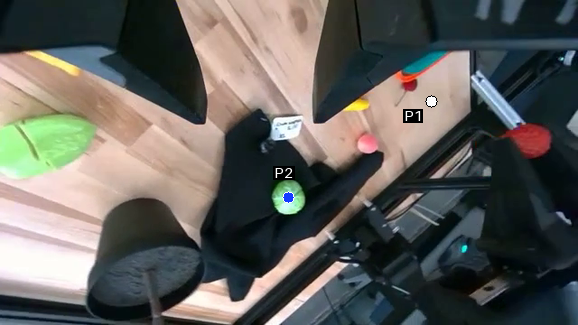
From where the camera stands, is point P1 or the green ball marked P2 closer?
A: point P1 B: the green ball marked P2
B: the green ball marked P2
